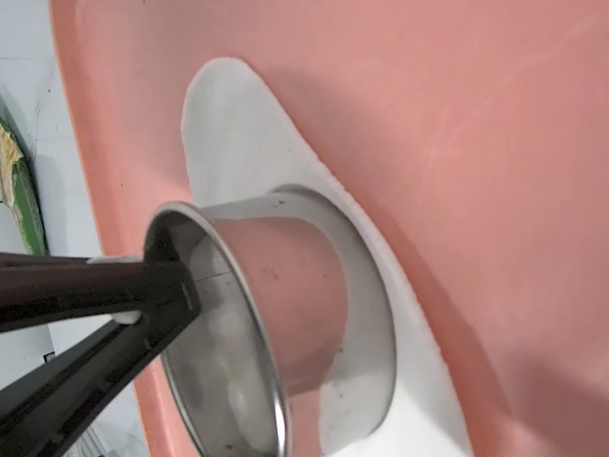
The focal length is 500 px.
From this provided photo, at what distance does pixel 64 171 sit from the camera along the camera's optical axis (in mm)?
400

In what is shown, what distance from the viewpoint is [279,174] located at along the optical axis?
148 mm

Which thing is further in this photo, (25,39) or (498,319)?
(25,39)

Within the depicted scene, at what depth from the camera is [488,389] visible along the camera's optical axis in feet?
0.33

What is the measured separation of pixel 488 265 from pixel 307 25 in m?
0.07

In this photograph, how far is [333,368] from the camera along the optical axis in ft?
0.37

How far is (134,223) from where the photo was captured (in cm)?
27.3

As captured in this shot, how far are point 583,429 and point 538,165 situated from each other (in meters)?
0.05

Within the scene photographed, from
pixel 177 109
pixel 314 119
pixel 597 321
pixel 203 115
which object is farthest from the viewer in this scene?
pixel 177 109

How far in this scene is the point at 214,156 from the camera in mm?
179

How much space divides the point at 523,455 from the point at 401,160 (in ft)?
0.21

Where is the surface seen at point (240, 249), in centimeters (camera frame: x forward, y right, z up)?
(11.0, -1.2, -0.5)

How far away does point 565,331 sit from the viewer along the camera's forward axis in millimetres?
83

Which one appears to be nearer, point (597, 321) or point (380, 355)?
point (597, 321)

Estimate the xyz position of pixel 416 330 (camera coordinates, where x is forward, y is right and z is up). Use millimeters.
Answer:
(112, 26, -22)

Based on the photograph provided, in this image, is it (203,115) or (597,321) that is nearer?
(597,321)

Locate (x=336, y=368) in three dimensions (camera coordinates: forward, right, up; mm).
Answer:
(112, 8, -30)

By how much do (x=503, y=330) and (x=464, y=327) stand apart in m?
0.01

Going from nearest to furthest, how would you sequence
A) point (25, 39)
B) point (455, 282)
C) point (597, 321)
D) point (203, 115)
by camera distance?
point (597, 321) → point (455, 282) → point (203, 115) → point (25, 39)

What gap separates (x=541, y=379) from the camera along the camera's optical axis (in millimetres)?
89

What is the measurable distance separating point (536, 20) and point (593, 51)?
1.1 centimetres

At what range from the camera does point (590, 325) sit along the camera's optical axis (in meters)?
0.08

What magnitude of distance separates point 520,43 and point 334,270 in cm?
6.0
